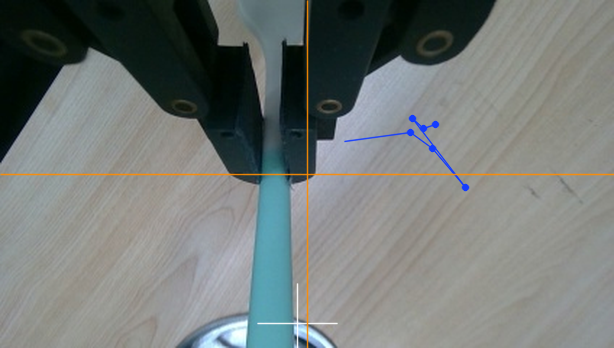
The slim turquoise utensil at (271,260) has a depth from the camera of 8.2cm.
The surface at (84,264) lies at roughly 20.8cm from the camera.
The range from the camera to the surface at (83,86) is 18.5cm.
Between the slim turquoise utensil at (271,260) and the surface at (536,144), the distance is 23.0cm.
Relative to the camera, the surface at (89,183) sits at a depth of 19.7cm.
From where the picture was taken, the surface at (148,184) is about 20.1cm away.
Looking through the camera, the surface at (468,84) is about 21.0cm away.
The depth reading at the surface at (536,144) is 22.5cm.
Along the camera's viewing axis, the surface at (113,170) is 19.7cm out.
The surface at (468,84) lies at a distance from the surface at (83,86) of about 24.3cm.
